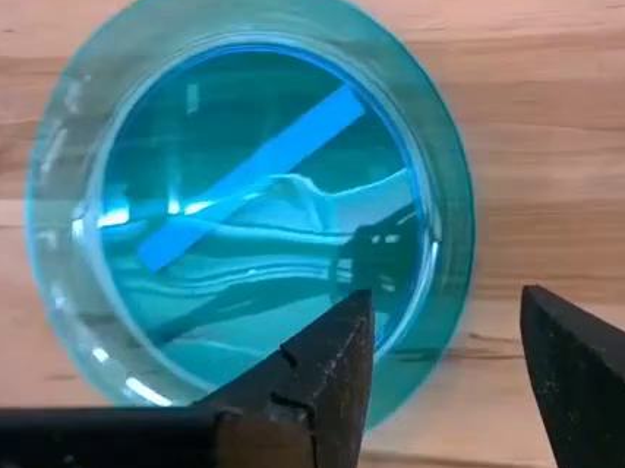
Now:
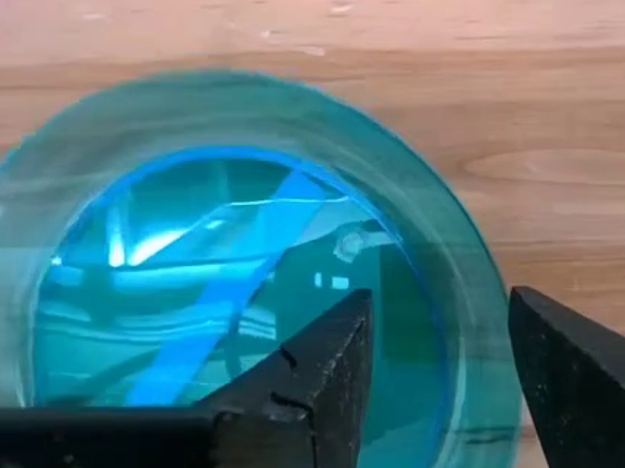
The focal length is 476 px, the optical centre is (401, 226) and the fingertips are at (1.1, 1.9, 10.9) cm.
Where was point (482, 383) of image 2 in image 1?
[425, 314]
